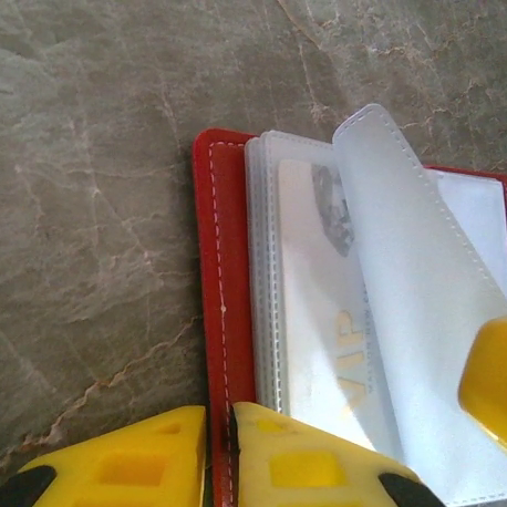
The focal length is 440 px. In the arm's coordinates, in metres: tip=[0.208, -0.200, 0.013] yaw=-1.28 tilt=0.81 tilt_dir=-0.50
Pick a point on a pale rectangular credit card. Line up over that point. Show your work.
Pale rectangular credit card: pixel (323, 333)
Spot straight below the gripper: (212, 427)
Error right in the image ≈ 0.027 m
Error up in the image ≈ 0.019 m
Image right, in the arm's axes = (cos(yaw), sin(yaw)) = (cos(-1.28), sin(-1.28)) = (0.287, -0.958)
Image up, in the arm's axes = (-sin(yaw), cos(yaw)) = (0.958, 0.287)
Move = error right × image right + error up × image up = 0.027 × (0.287, -0.958) + 0.019 × (0.958, 0.287) = (0.026, -0.020) m
New position = tip + move = (0.208, -0.200) + (0.026, -0.020) = (0.234, -0.220) m
Length of the move = √(0.026² + (-0.020)²) = 0.033 m
Lined up before the move (within 0.02 m)? 0.033 ≥ 0.02, so no
